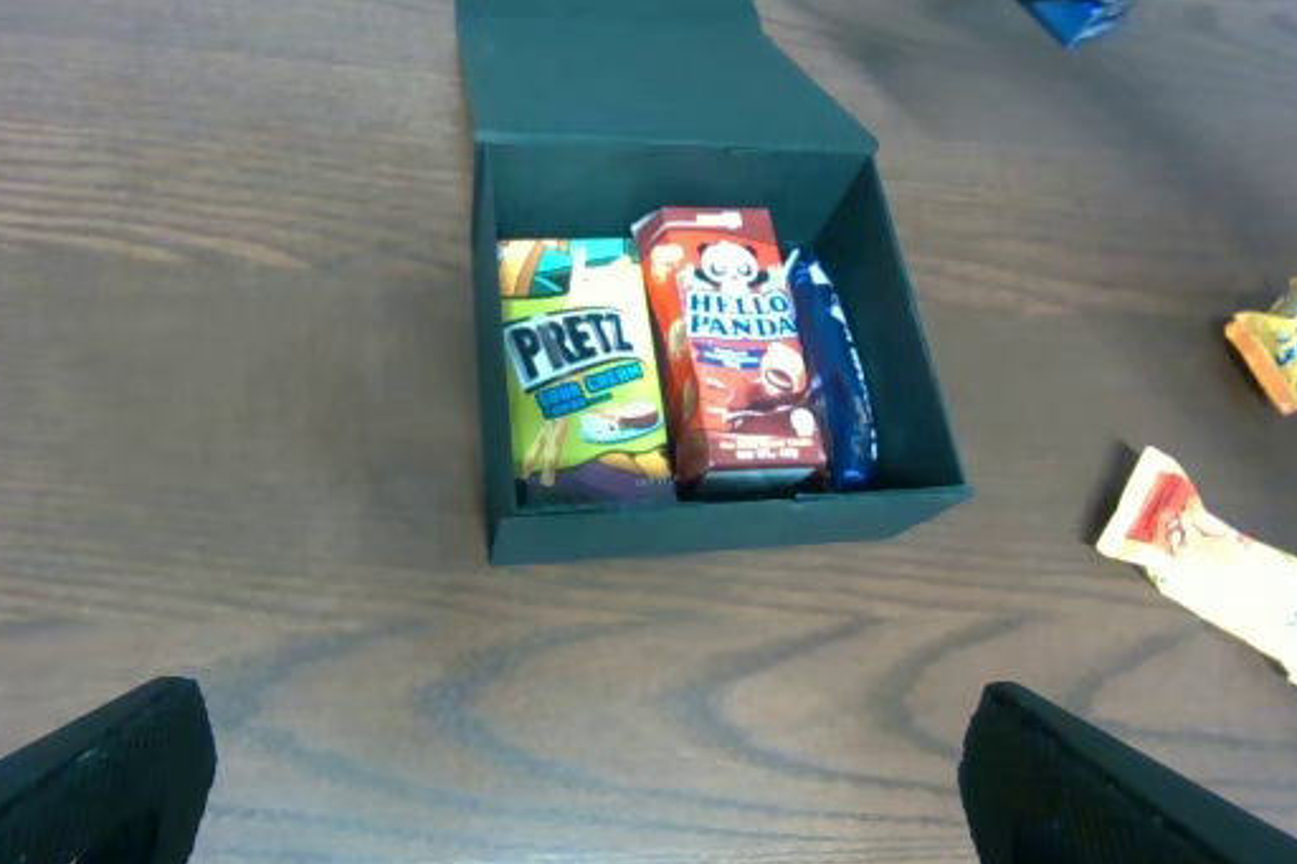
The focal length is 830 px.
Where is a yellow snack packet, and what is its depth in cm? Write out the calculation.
Pixel: (1247, 586)
Edge pixels: (1196, 614), (1248, 538)
Span in pixels = sqrt((1248 - 1196)**2 + (614 - 538)**2) = 92 px
Physical span ~ 4.6 cm
Distance = focal length * physical span / span in pixels = 830 * 4.6 / 92 = 41.5 cm
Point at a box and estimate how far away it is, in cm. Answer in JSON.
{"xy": [644, 107], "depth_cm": 41.5}
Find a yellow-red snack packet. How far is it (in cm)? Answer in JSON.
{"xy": [1293, 340], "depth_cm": 47.3}
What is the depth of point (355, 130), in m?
0.46
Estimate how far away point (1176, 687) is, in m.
0.41
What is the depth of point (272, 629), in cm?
35.8
